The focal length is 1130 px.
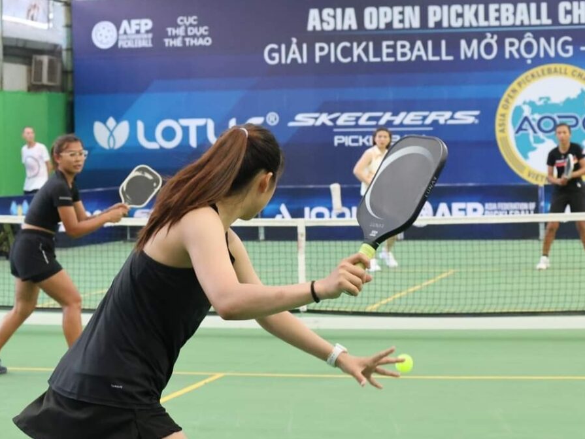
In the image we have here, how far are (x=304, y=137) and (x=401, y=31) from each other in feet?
7.98

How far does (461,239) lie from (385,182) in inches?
598

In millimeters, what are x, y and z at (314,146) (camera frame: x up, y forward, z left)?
(1263, 19578, -372)

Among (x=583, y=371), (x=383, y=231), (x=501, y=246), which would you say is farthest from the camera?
(x=501, y=246)

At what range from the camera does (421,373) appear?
24.9ft

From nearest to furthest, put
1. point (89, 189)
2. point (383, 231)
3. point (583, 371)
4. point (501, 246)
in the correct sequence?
1. point (383, 231)
2. point (583, 371)
3. point (501, 246)
4. point (89, 189)

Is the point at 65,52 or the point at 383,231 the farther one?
the point at 65,52

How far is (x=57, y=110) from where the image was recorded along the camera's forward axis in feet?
68.2

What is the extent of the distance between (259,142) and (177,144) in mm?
17068

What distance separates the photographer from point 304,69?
1956 centimetres

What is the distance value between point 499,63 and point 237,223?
9927 mm

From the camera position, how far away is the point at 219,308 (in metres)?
2.92

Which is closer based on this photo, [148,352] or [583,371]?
[148,352]

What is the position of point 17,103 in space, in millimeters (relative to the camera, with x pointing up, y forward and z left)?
(1995, 19561, 4733)

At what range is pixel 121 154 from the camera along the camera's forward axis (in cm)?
2034

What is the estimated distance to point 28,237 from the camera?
7339 millimetres

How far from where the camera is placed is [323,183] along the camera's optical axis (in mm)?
19610

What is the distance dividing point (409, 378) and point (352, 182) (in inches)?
478

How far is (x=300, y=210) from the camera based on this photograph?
18750 millimetres

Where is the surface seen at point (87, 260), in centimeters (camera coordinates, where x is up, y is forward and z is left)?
(-58, 1628, 294)

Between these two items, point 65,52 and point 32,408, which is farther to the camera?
point 65,52

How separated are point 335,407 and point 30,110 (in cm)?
1455

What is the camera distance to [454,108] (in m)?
19.2
